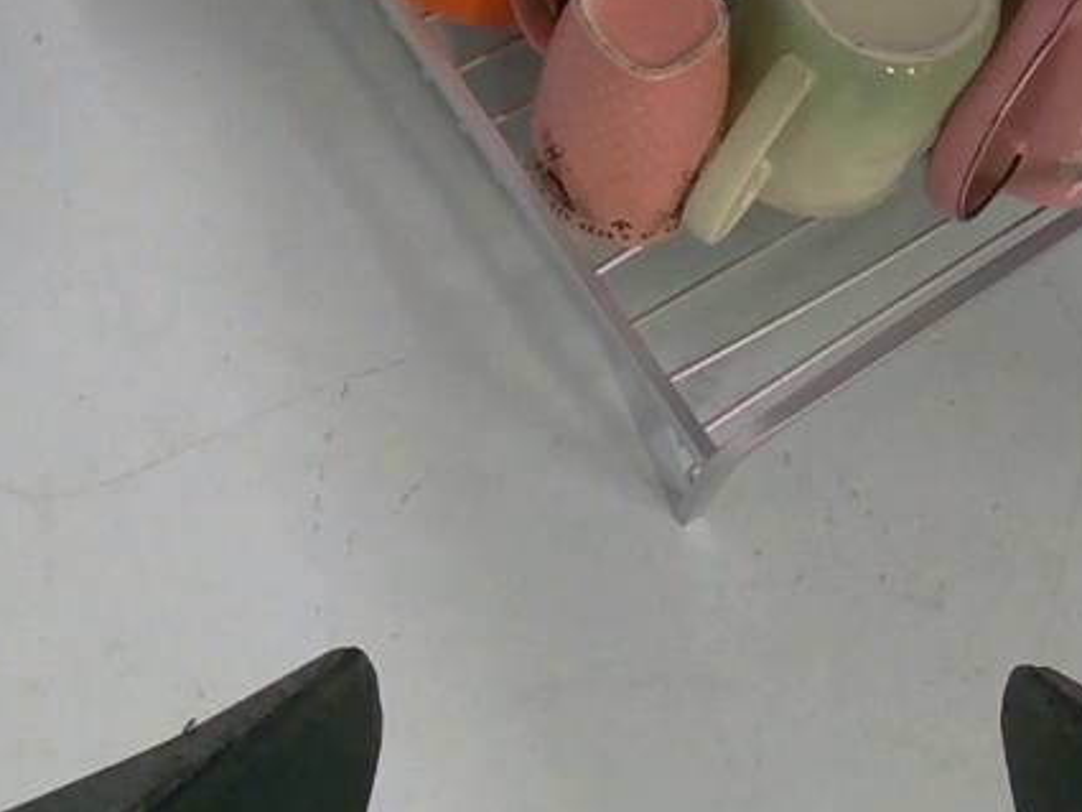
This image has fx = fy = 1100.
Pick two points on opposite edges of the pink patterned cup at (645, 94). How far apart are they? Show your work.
Actual span ≈ 6.1 cm
Edge pixels: (538, 94), (726, 94)
Apparent span = 726 - 538 = 188 px
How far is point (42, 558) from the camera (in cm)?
39.2
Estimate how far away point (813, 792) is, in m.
0.431
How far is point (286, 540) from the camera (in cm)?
40.9
